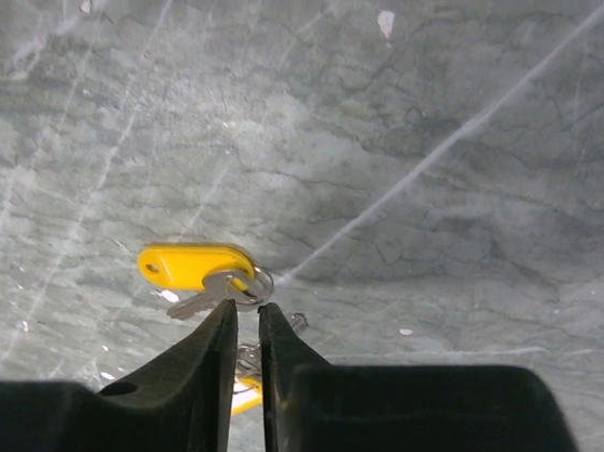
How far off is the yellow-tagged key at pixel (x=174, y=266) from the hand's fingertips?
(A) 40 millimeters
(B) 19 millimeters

A

